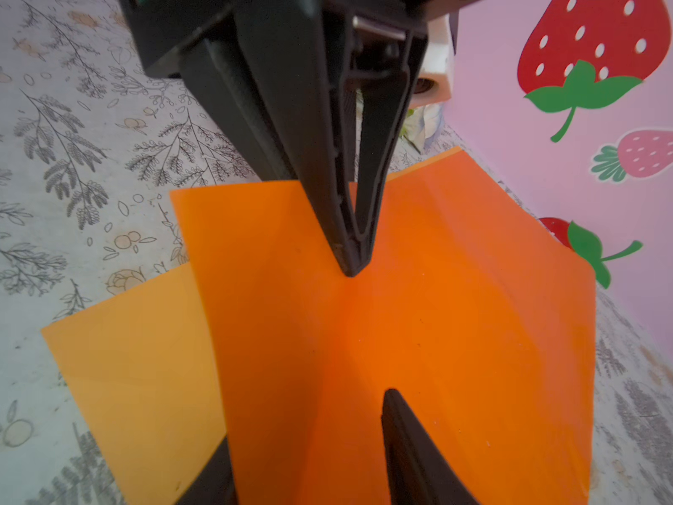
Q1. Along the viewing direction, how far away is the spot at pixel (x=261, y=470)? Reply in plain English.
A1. The depth of the spot at pixel (x=261, y=470) is 0.075 m.

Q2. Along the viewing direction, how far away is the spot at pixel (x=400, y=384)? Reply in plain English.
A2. The depth of the spot at pixel (x=400, y=384) is 0.159 m.

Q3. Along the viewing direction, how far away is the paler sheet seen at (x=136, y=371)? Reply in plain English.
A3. The depth of the paler sheet seen at (x=136, y=371) is 0.130 m.

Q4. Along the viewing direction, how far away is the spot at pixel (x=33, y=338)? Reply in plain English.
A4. The depth of the spot at pixel (x=33, y=338) is 0.118 m.

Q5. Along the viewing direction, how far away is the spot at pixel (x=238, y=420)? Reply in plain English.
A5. The depth of the spot at pixel (x=238, y=420) is 0.076 m.

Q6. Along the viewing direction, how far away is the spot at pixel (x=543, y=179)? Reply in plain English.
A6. The depth of the spot at pixel (x=543, y=179) is 0.510 m.

